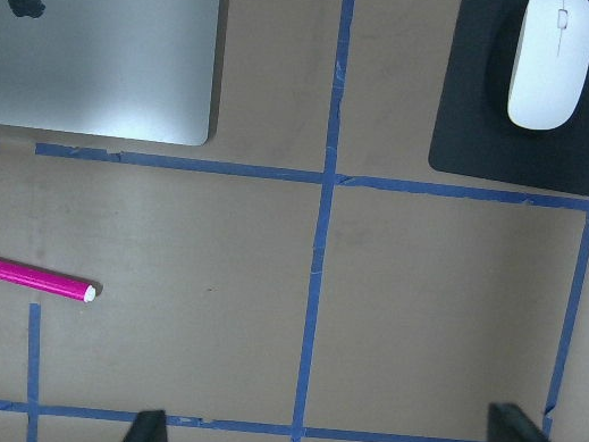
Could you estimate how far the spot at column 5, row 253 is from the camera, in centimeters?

45.9 cm

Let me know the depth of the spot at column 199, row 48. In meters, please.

0.430 m

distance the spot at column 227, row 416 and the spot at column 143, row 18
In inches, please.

14.1 in

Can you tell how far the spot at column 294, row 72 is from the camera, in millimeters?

444 mm

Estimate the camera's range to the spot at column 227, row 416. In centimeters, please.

49.2 cm

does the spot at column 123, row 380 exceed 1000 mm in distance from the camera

no

